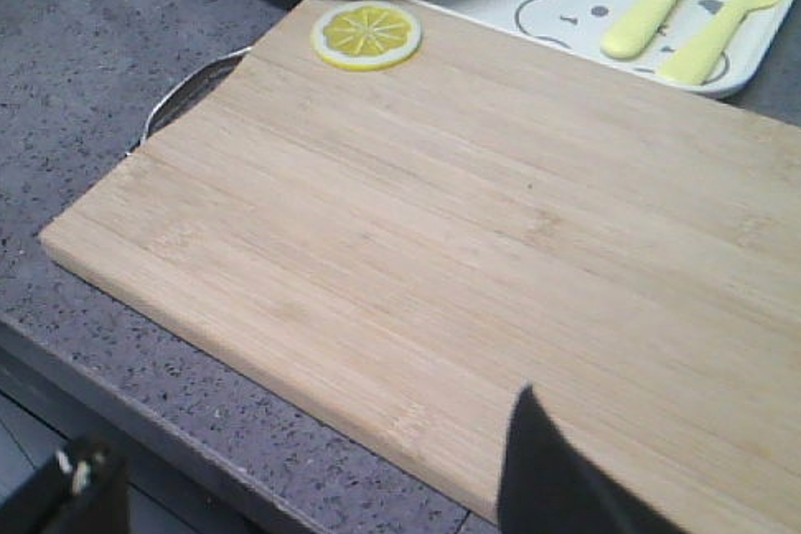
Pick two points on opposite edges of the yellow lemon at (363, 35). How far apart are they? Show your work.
Actual size: about 5.8 cm
Edge pixels: (312, 35), (421, 35)
Size in the image = 421 - 312 = 109 px
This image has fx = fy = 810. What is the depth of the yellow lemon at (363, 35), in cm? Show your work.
Distance from the camera = focal length * actual size / size in the image = 810 * 5.8 / 109 = 43.1 cm
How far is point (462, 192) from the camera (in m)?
0.36
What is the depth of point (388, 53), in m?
0.42
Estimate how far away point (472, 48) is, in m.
0.43
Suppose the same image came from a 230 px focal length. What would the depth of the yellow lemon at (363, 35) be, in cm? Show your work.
Distance from the camera = focal length * actual size / size in the image = 230 * 5.8 / 109 = 12.2 cm
